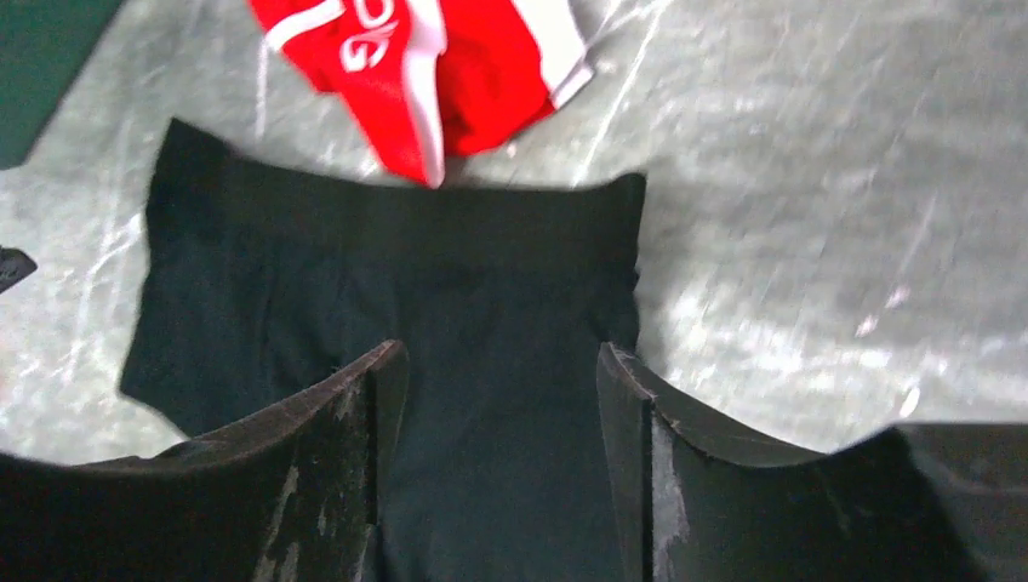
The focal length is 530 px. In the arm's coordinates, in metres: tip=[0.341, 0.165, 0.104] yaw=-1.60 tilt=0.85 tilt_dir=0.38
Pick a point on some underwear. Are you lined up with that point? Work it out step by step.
Underwear: pixel (451, 72)
Where the gripper would land if lowered straight down: (599, 310)
Offset right in the picture ≈ -0.062 m
Offset up in the picture ≈ 0.104 m
Picture right, in the arm's axes = (cos(yaw), sin(yaw)) = (cos(-1.60), sin(-1.60)) = (-0.029, -1.000)
Picture up, in the arm's axes = (-sin(yaw), cos(yaw)) = (1.000, -0.029)
Move = offset right · picture right + offset up · picture up = -0.062 · (-0.029, -1.000) + 0.104 · (1.000, -0.029) = (0.106, 0.059) m
Target = tip + move = (0.341, 0.165) + (0.106, 0.059) = (0.447, 0.224) m
Distance to move = √(0.106² + 0.059²) = 0.121 m
Lined up (within 0.02 m)? 0.121 ≥ 0.02, so no
